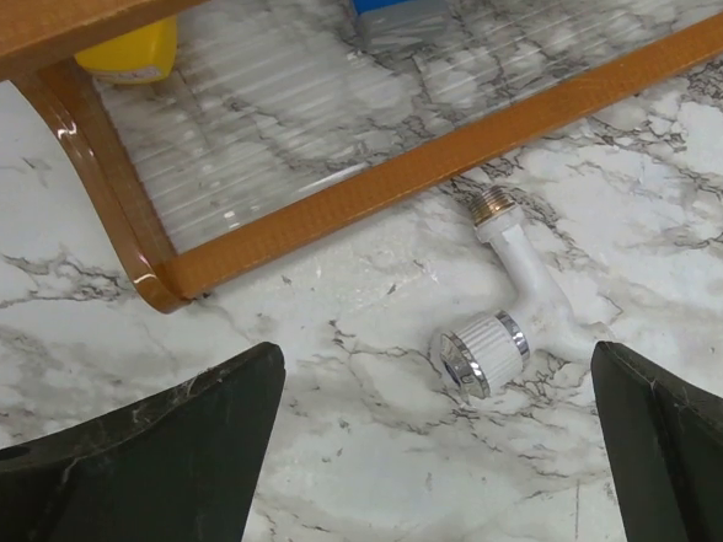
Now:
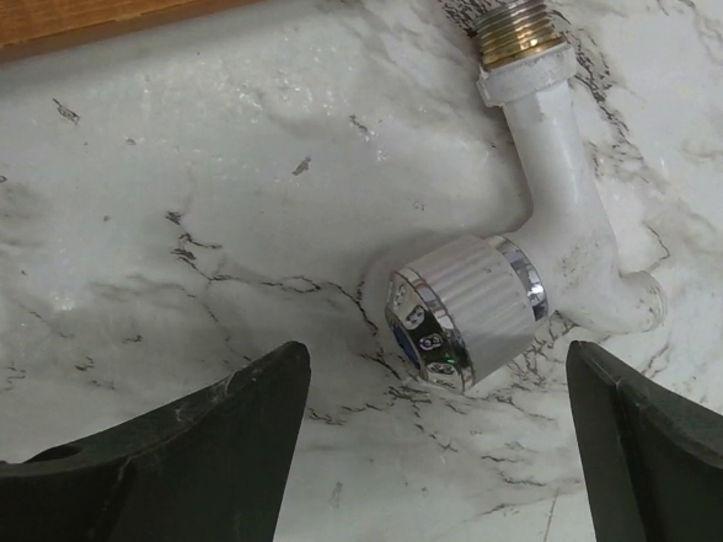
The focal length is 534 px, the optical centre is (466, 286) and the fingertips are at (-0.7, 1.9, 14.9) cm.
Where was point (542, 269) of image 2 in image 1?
[520, 323]
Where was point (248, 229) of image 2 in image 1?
[368, 324]
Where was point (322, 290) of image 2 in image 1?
[408, 354]
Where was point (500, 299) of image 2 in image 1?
[499, 343]
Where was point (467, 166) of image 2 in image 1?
[480, 276]
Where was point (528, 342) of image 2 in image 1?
[526, 371]
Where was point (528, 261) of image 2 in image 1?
[511, 319]
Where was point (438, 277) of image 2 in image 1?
[462, 331]
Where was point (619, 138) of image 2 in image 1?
[569, 246]
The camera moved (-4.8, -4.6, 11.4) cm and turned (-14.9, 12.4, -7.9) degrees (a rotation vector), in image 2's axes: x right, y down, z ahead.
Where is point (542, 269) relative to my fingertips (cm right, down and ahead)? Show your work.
Match in image 1: (520, 323)
Lens distortion: small
With the camera's turn undone = (520, 323) rotated by (14.9, -12.4, 7.9) degrees = (408, 182)
Disparity in x = 408 − 542 = -134 px
Pixels from centre = 408 − 466 = -58 px
Depth = (focal length × move right − pixels from centre × move ahead) ÷ disparity = (534 × (-4.8) − (-58) × 11.4) ÷ (-134) = (-2563.2 − (-661.2)) ÷ (-134) = -1902 ÷ (-134) = 14.2 cm
Right of the camera = (x − centre x) × depth ÷ focal length = (542 − 466) × 14.2 ÷ 534 = 2.0 cm
Down from the camera = (y − centre y) × depth ÷ focal length = (269 − 286) × 14.2 ÷ 534 = -0.5 cm
From the fingertips = (right, down, depth) − fingertips = (2.0, -0.5, 14.2) − (-0.7, 1.9, 14.9) = (2.7, -2.4, -0.7) cm
Would closing now pinch that exact spot? no
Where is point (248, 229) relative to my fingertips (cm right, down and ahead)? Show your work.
Match in image 1: (368, 324)
Lens distortion: small
With the camera's turn undone = (368, 324) rotated by (14.9, -12.4, 7.9) degrees = (243, 158)
Disparity in y = 158 − 229 = -71 px
Pixels from centre = 158 − 286 = -128 px
Depth = (focal length × move down − pixels from centre × move ahead) ÷ disparity = (534 × (-4.6) − (-128) × 11.4) ÷ (-71) = (-2456.4 − (-1459.2)) ÷ (-71) = -997.2 ÷ (-71) = 14.0 cm
Right of the camera = (x − centre x) × depth ÷ focal length = (248 − 466) × 14.0 ÷ 534 = -5.7 cm
Down from the camera = (y − centre y) × depth ÷ focal length = (229 − 286) × 14.0 ÷ 534 = -1.5 cm
From the fingertips = (right, down, depth) − fingertips = (-5.7, -1.5, 14.0) − (-0.7, 1.9, 14.9) = (-5.0, -3.4, -0.9) cm
Would closing now pinch that exact spot? no
